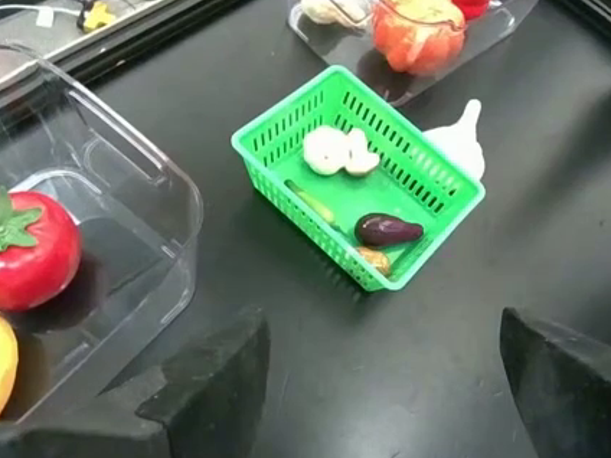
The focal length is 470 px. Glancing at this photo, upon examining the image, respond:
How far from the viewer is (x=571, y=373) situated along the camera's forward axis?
7.4 cm

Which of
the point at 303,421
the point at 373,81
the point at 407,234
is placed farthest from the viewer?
the point at 373,81

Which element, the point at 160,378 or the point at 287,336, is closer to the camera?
the point at 160,378

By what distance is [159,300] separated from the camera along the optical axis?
0.913 ft

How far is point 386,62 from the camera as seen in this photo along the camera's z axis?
0.445 m

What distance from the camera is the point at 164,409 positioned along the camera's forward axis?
0.204ft

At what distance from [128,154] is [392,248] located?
195 millimetres

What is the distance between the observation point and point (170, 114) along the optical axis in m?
0.396

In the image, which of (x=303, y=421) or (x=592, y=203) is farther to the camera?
(x=592, y=203)

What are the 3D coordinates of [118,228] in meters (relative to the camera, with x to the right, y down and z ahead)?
(-0.133, 0.000, 0.346)

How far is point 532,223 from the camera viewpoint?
0.391 m

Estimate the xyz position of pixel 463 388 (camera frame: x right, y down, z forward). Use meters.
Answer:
(0.114, 0.115, 0.324)

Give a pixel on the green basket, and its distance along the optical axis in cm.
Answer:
(356,176), 37.7 cm

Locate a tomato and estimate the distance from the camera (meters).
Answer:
[7,251], 0.264 meters

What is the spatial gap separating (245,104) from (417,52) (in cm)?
15.5

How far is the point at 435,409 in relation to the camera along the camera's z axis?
316 millimetres

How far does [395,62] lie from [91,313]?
317mm

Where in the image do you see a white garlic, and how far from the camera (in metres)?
(464, 131), 0.371 metres

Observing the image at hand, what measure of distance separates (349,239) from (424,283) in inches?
2.66

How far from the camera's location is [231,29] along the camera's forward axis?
1.457 feet
